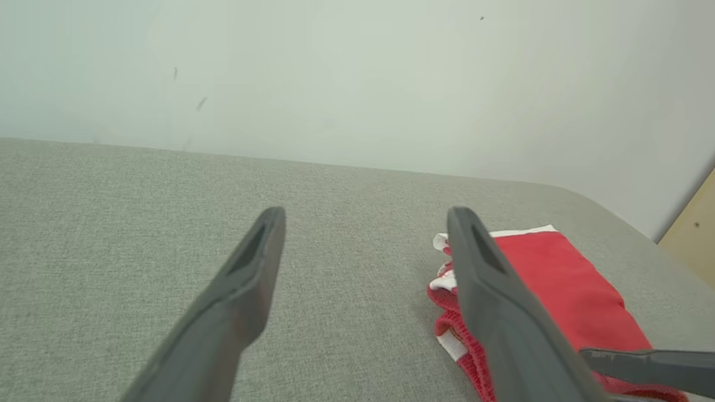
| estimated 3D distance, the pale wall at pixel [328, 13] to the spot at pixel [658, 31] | 24.3 inches |
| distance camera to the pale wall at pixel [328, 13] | 19.9 inches |
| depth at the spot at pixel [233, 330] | 2.8 inches |
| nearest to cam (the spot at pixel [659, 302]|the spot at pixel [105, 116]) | the spot at pixel [659, 302] |
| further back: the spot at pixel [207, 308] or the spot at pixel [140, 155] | the spot at pixel [140, 155] |
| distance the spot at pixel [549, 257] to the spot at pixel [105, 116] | 19.6 inches |
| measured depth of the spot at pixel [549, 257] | 12.0 inches |
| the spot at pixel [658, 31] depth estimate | 27.7 inches |
